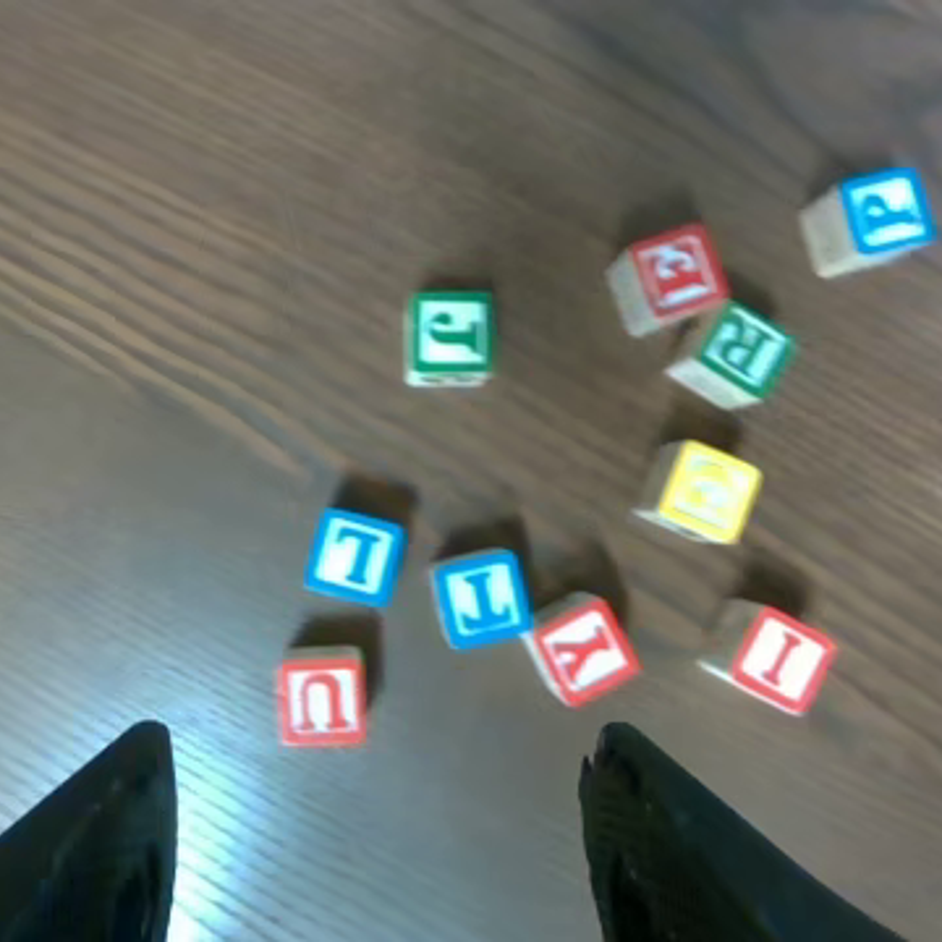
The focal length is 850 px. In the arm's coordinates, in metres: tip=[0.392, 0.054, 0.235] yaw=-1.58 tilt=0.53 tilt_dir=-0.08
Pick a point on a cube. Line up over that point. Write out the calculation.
Cube: pixel (870, 223)
Where the gripper would land: (344, 602)
Gap right in the picture ≈ 0.196 m
Gap up in the picture ≈ 0.146 m
Picture right, in the arm's axes = (cos(yaw), sin(yaw)) = (cos(-1.58), sin(-1.58)) = (-0.009, -1.000)
Picture up, in the arm's axes = (-sin(yaw), cos(yaw)) = (1.000, -0.009)
Move = gap right × picture right + gap up × picture up = 0.196 × (-0.009, -1.000) + 0.146 × (1.000, -0.009) = (0.144, -0.197) m
Goal = tip + move = (0.392, 0.054) + (0.144, -0.197) = (0.536, -0.143) m
Distance to move = √(0.144² + (-0.197)²) = 0.244 m
Already lined up (within 0.02 m)? 0.244 ≥ 0.02, so no
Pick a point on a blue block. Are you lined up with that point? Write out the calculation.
Blue block: pixel (485, 616)
Where the gripper would land: (344, 602)
Gap right in the picture ≈ 0.051 m
Gap up in the picture ≈ -0.003 m
Picture right, in the arm's axes = (cos(yaw), sin(yaw)) = (cos(-1.58), sin(-1.58)) = (-0.009, -1.000)
Picture up, in the arm's axes = (-sin(yaw), cos(yaw)) = (1.000, -0.009)
Move = gap right × picture right + gap up × picture up = 0.051 × (-0.009, -1.000) + (-0.003) × (1.000, -0.009) = (-0.003, -0.051) m
Goal = tip + move = (0.392, 0.054) + (-0.003, -0.051) = (0.389, 0.003) m
Distance to move = √((-0.003)² + (-0.051)²) = 0.051 m
Lined up (within 0.02 m)? 0.051 ≥ 0.02, so no
